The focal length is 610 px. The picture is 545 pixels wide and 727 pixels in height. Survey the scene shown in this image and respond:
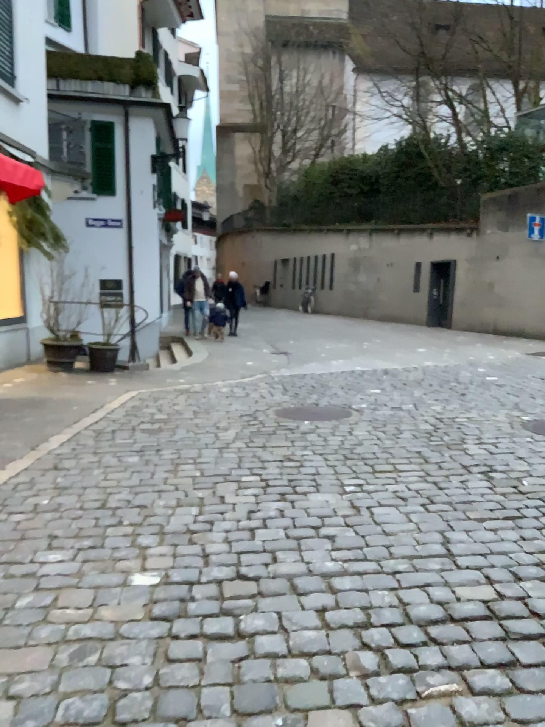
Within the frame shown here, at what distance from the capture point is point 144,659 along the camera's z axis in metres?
2.06

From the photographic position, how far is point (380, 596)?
2.44 meters

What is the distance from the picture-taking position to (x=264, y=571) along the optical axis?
266cm

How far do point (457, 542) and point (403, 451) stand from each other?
1.55 metres

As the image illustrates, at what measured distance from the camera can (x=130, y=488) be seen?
3699mm

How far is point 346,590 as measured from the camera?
2488 mm

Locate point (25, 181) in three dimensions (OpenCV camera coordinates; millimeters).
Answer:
(-1401, -990, 3467)

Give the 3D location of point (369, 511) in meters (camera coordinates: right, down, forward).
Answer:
(0.54, 0.85, 3.34)

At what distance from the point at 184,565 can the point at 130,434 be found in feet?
7.70

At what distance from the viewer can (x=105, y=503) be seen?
3.46 metres

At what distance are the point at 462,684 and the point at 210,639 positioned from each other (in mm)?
861

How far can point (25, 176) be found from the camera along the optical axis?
3482 millimetres

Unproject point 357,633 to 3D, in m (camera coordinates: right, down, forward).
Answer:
(0.31, 1.00, 2.20)

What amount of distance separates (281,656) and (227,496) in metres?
1.53

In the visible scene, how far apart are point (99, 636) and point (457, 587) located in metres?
1.42

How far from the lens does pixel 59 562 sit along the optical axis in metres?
2.73

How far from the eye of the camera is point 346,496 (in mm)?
3555
